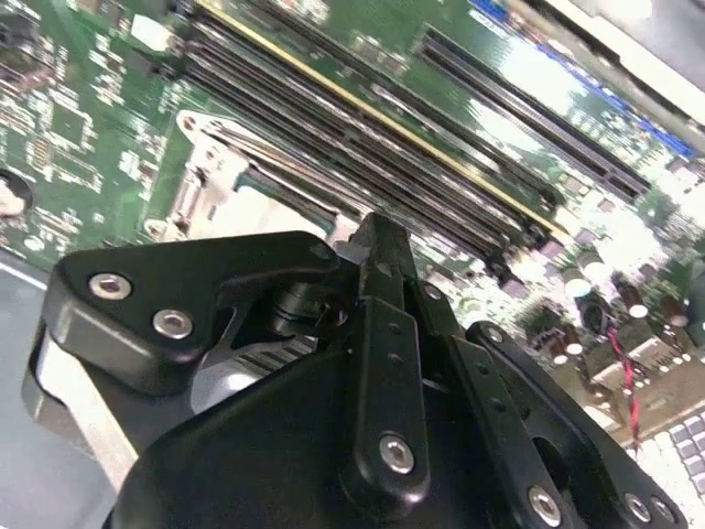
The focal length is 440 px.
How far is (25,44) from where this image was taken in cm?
15.8

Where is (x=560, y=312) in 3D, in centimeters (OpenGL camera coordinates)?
(9.1, -2.2, -18.8)

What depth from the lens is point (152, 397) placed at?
0.07 meters

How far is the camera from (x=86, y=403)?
68mm

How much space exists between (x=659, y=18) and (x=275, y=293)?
89 mm

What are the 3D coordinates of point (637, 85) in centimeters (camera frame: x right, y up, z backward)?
(4.9, 3.1, -7.4)

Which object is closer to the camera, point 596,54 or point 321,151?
point 596,54

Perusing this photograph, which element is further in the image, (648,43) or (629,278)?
(629,278)

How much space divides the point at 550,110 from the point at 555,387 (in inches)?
3.58

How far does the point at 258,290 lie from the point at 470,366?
48 mm

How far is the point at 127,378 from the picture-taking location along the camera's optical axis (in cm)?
6.8

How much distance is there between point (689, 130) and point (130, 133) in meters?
0.18

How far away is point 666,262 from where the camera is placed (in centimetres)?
16.7

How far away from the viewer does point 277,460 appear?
6.1 centimetres

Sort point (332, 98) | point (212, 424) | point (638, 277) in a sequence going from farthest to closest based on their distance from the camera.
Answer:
1. point (638, 277)
2. point (332, 98)
3. point (212, 424)

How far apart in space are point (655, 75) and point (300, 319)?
0.09 meters

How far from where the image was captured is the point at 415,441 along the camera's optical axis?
66 mm

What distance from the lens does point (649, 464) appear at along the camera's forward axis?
0.16 metres

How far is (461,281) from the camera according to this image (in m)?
0.19

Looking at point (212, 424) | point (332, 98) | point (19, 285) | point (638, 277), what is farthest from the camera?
point (19, 285)

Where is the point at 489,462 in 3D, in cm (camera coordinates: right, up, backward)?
(2.3, -3.3, -7.1)

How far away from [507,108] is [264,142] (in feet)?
0.28

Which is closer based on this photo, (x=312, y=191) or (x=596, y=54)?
(x=596, y=54)
